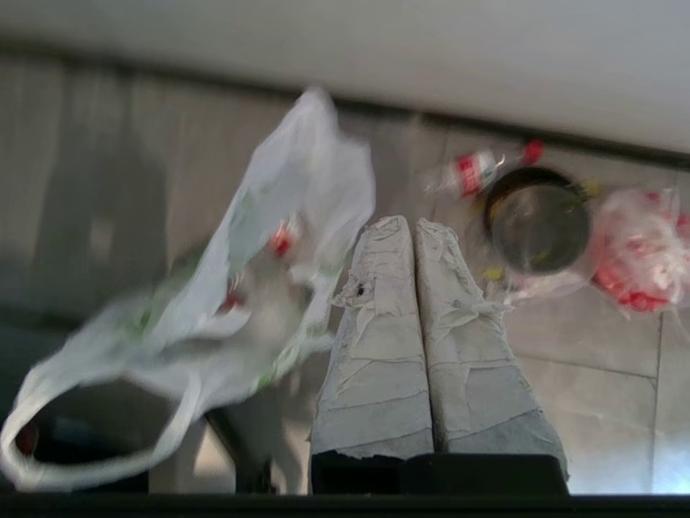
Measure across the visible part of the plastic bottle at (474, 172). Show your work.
Actual size ≈ 20.5 cm
Opposite edges: (423, 189), (542, 151)
Size in pixels = sqrt((542 - 423)^2 + (189 - 151)^2) = 125 px
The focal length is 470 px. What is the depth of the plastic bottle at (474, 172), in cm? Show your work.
Depth = focal length * actual size / size in pixels = 470 * 20.5 / 125 = 77.1 cm
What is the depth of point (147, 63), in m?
0.785
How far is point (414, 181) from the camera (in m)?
0.793
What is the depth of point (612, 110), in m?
0.692
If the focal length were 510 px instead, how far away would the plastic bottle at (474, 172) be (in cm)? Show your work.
Depth = focal length * actual size / size in pixels = 510 * 20.5 / 125 = 83.6 cm
